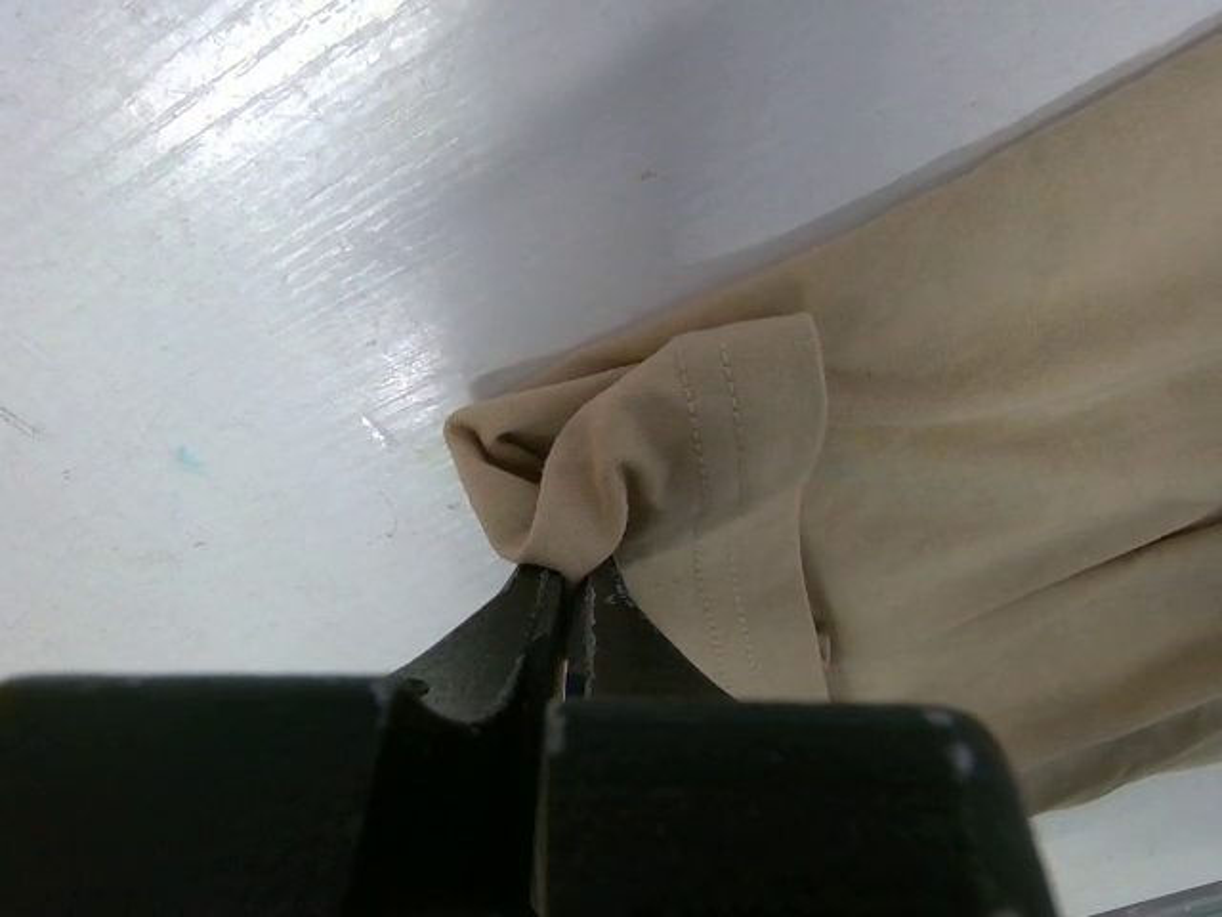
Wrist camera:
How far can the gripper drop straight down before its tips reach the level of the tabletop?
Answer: 1.5 cm.
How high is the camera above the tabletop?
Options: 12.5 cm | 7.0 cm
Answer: 12.5 cm
